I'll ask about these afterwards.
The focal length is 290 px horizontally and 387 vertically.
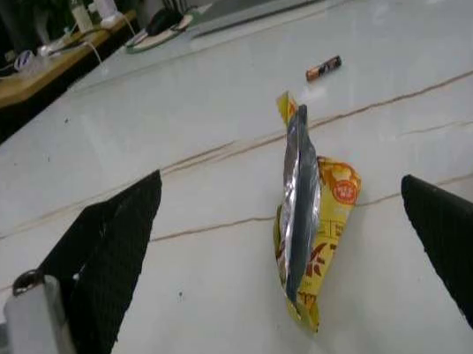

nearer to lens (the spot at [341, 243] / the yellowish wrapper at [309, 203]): The yellowish wrapper at [309, 203]
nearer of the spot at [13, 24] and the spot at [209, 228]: The spot at [209, 228]
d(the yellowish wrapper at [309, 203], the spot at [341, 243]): 4.9cm
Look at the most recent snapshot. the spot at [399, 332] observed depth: 13.5cm
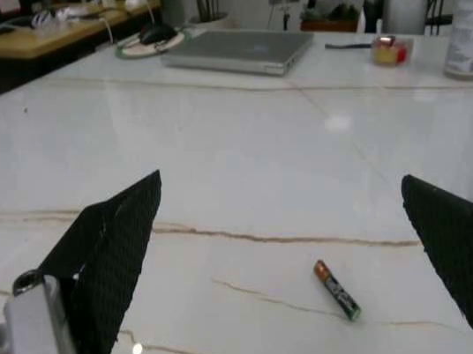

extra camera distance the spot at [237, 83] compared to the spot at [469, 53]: 13.3cm
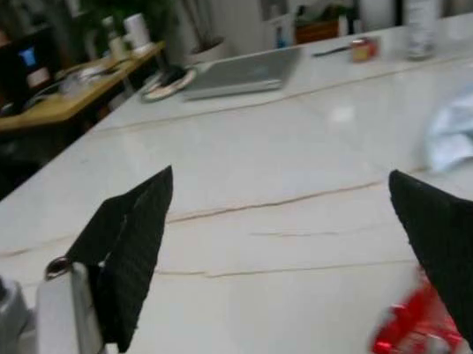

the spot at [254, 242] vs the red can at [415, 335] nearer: The red can at [415, 335]
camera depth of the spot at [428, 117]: 41.8cm
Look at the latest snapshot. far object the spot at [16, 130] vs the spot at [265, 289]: The spot at [16, 130]
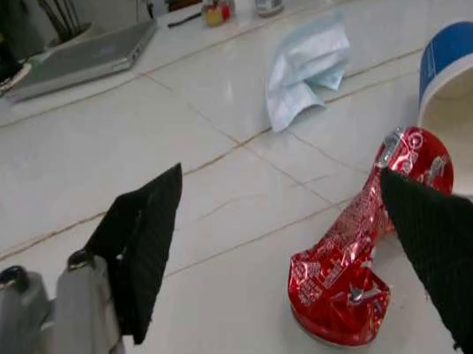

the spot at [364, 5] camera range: 46.6cm
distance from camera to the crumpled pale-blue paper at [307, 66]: 33.0cm
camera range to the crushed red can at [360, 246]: 16.4cm
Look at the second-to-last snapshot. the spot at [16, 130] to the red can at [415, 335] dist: 187.9cm
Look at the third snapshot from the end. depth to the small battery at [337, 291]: 21.0cm
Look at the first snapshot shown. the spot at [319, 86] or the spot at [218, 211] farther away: The spot at [319, 86]
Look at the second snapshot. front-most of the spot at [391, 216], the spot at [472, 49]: The spot at [391, 216]
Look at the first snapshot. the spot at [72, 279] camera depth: 7.1cm
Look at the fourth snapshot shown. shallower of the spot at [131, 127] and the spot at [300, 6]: The spot at [131, 127]
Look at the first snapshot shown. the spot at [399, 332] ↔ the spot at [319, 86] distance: 22.3cm
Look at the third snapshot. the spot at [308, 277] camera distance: 30.3cm
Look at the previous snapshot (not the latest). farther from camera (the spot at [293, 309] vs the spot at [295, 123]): The spot at [295, 123]
